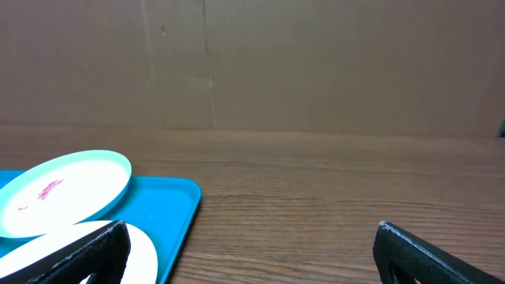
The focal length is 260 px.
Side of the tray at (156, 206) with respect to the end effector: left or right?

Relative to my fingers, the tray at (156, 206) is on my left.

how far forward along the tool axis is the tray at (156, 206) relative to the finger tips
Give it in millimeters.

Looking down the gripper's axis, the fingertips are behind the tray at (156, 206) by 233 millimeters.

